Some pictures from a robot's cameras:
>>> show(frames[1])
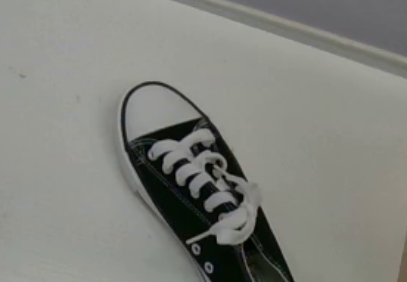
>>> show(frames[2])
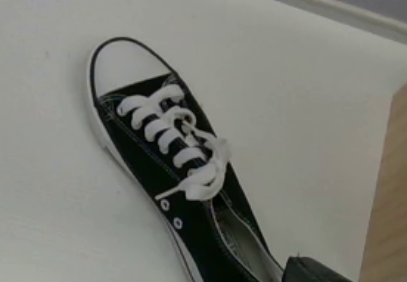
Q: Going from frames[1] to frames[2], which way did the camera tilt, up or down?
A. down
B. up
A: A.
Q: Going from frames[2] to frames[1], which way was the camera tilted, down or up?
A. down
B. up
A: B.
